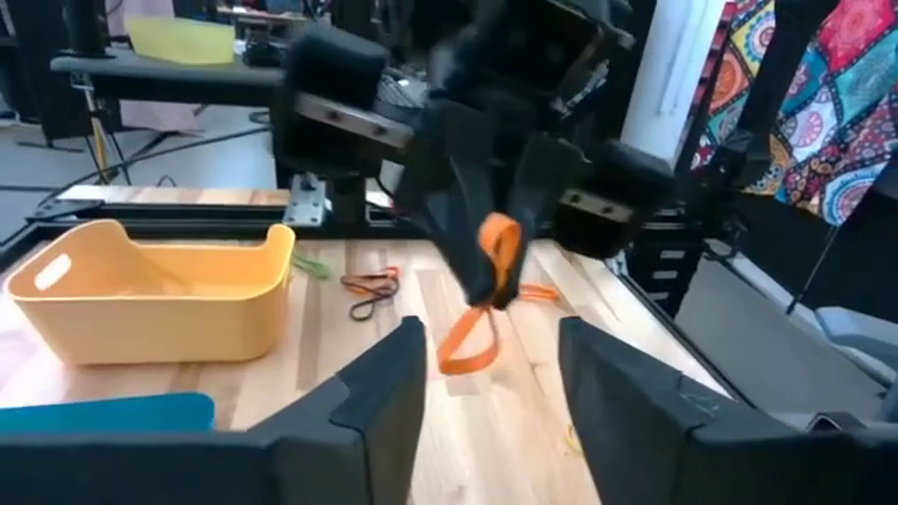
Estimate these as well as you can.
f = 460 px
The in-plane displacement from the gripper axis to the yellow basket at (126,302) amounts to 261 mm to the left and 95 mm down.
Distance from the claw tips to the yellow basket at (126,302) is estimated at 352 mm.
